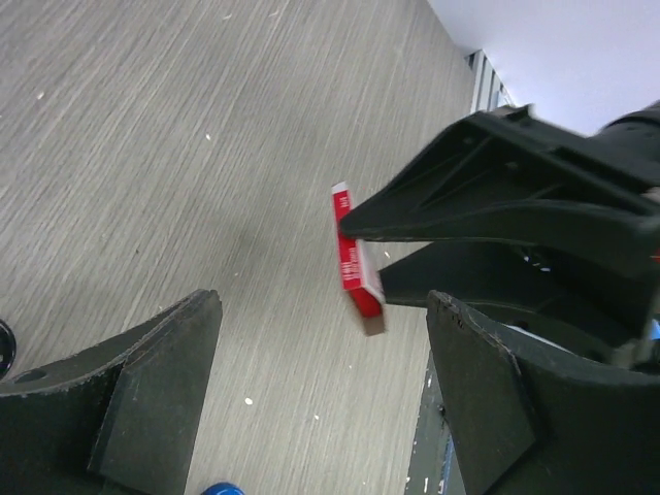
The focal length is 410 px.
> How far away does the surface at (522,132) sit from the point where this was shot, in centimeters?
Its depth is about 16.6 cm.
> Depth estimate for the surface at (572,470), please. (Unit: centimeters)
Depth: 6.6 cm.
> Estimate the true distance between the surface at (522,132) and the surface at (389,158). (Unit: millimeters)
Looks like 243 mm.
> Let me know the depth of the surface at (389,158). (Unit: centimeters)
The camera is 40.3 cm from the surface at (389,158).
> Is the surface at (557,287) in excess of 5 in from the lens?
Yes
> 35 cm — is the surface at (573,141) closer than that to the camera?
Yes
